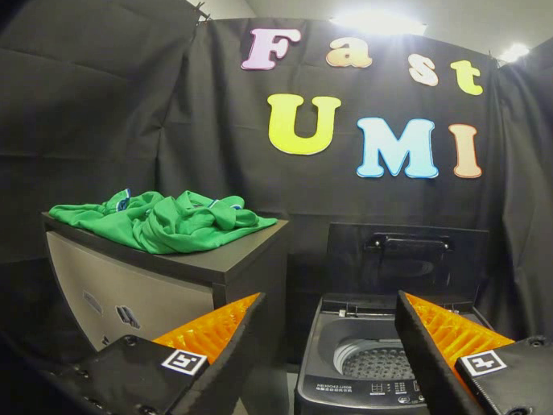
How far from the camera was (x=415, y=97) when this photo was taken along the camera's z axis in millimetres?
975

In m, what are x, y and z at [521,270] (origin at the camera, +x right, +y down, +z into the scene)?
(0.960, 0.338, 0.670)

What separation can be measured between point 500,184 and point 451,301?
0.864 m

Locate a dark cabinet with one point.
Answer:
(219,264)

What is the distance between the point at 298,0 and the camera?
166.1 cm

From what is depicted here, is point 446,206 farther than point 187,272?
Yes

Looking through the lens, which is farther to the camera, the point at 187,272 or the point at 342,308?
the point at 342,308

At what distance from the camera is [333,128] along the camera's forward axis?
1047mm

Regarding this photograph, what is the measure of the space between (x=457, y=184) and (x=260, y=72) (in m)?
1.091

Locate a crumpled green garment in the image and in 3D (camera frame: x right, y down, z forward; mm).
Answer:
[164, 220], at (-139, 20, 296)

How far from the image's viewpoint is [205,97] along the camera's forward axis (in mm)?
1024

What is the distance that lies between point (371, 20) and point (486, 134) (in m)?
1.839

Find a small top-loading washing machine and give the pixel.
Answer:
(365, 383)

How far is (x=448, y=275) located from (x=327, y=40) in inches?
50.27

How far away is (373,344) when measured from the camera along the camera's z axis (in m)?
0.482

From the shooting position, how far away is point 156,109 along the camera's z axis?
0.958 metres

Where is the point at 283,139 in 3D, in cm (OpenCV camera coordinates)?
(2.3, -32.9, 106.6)

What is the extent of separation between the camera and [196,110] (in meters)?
1.023

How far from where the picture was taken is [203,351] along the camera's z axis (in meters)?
0.089

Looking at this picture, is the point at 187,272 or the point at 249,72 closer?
the point at 187,272
